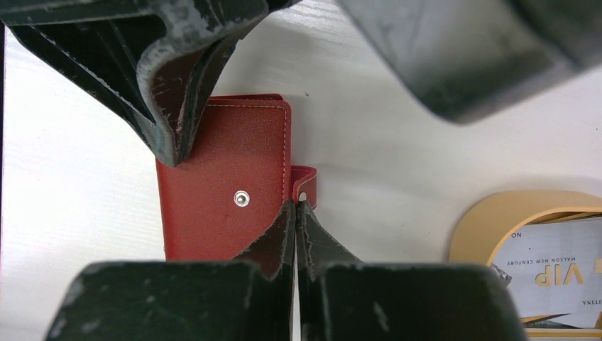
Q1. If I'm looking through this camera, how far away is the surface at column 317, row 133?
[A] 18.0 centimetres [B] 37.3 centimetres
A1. A

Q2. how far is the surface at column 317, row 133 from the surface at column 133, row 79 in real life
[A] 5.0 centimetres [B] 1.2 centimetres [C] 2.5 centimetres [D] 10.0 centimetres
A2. D

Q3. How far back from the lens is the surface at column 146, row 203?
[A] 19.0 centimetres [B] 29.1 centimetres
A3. A

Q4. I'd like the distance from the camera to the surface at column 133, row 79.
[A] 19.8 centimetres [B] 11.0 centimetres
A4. B

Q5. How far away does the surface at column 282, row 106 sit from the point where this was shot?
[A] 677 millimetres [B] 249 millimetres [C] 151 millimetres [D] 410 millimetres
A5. C

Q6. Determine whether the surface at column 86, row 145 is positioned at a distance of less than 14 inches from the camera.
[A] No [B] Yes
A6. B

